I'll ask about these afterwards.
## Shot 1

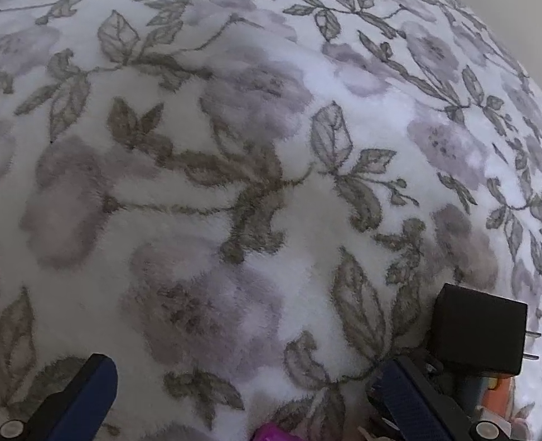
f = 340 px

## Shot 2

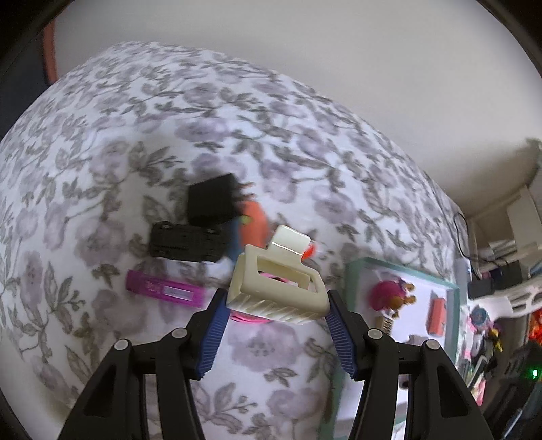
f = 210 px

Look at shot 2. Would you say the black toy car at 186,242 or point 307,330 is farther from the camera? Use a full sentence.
In terms of distance to the camera, between the black toy car at 186,242 and point 307,330 the larger belongs to point 307,330.

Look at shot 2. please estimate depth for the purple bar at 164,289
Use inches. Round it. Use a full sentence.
The depth of the purple bar at 164,289 is 7 inches.

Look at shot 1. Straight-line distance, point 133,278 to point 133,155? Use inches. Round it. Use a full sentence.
The segment joining point 133,278 and point 133,155 has a length of 2 inches.

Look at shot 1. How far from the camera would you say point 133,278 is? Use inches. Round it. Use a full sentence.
Looking through the camera, point 133,278 is about 5 inches away.

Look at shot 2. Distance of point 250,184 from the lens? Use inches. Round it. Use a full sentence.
From the lens, point 250,184 is about 9 inches away.

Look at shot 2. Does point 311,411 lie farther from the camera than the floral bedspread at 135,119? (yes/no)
No.

